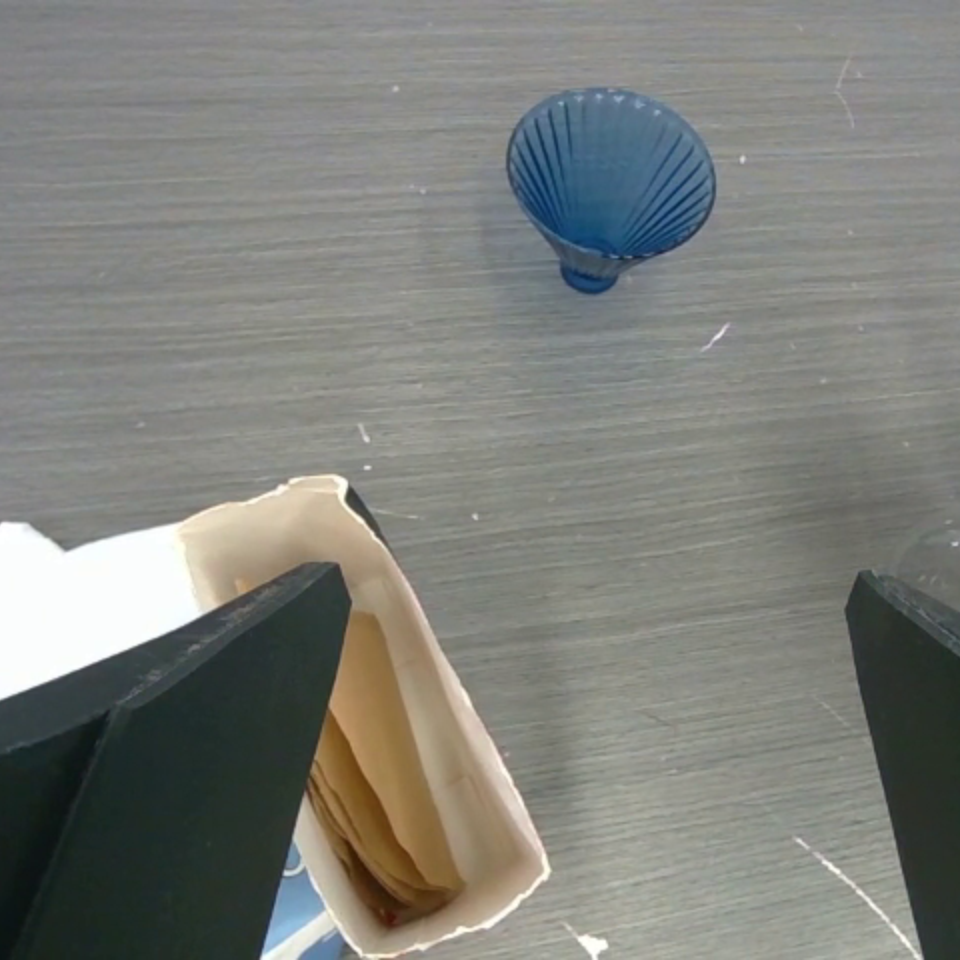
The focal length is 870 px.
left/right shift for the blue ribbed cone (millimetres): right 4
